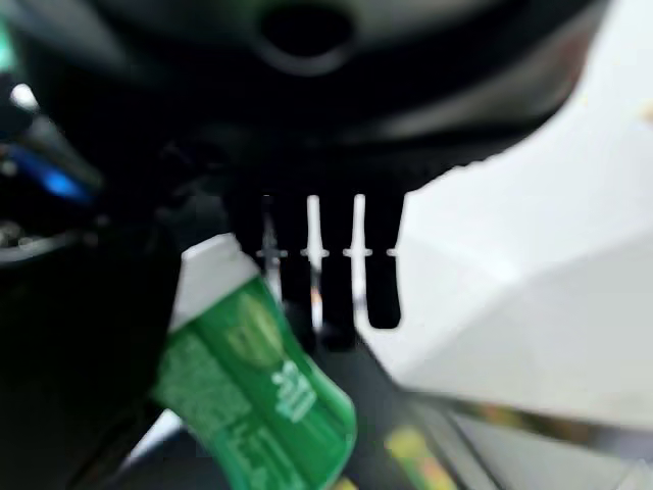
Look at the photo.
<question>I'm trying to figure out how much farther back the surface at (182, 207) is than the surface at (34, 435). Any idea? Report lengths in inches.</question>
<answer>1.1</answer>
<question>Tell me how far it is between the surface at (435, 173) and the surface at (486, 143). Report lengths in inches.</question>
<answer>0.5</answer>
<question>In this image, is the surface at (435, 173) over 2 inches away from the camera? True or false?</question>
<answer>True.</answer>
